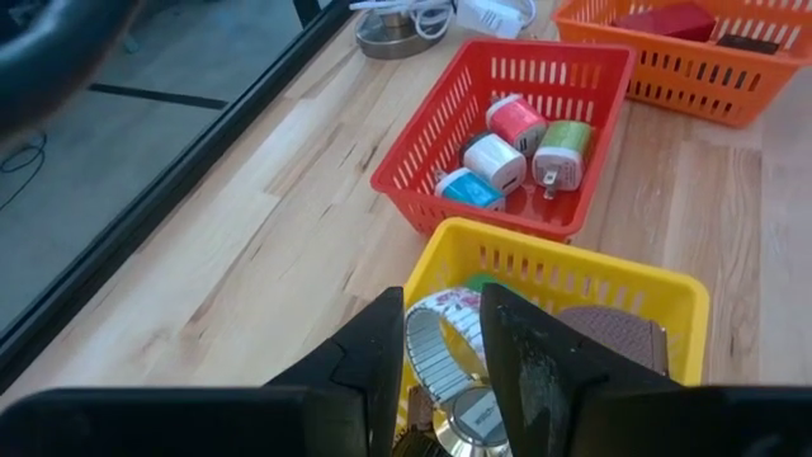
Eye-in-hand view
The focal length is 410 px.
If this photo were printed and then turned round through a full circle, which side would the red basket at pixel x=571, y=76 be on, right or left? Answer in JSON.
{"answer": "right"}
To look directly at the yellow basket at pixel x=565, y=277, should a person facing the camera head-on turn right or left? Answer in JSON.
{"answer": "left"}
